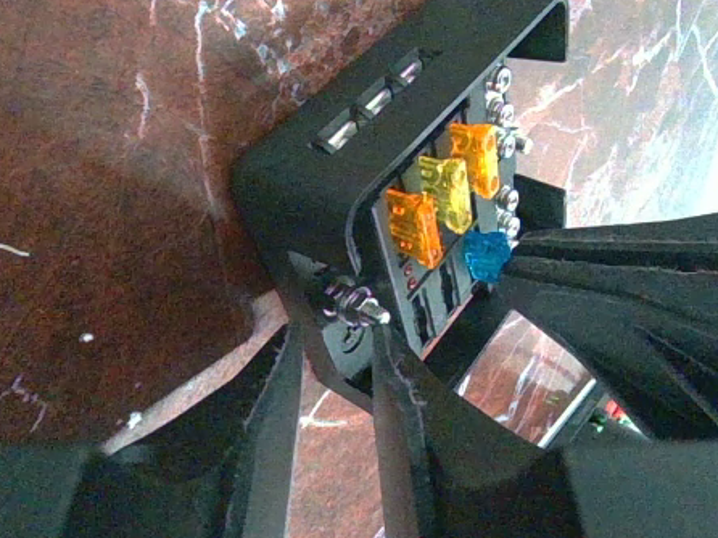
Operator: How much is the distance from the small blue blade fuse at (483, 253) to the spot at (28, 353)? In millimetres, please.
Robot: 110
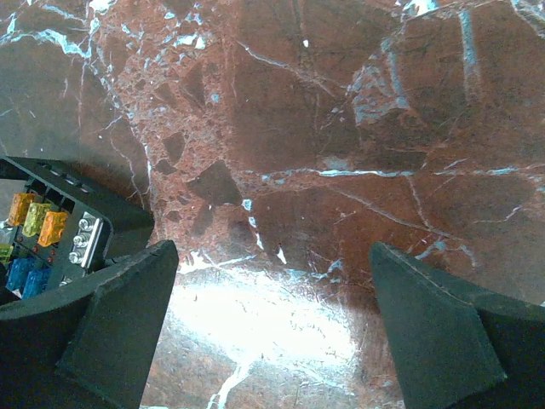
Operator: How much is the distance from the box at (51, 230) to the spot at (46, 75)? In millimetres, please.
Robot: 103
